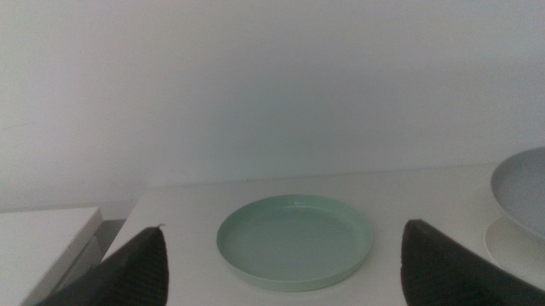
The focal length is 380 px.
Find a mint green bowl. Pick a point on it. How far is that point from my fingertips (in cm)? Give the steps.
Where the fingertips would meet: at (288, 247), depth ≈ 11.9 cm
Mint green bowl: at (295, 237), depth ≈ 47.8 cm
Ahead = object depth - fingertip depth = 47.8 - 11.9 = 35.9 cm
Right of the fingertips ≈ 2.0 cm
Down from the fingertips ≈ 7.4 cm
Total distance = √(ahead² + right² + down²) = √(35.9² + 2.0² + 7.4²) = 36.7 cm
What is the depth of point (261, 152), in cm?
63.6
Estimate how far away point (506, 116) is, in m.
0.628
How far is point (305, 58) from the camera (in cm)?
57.9
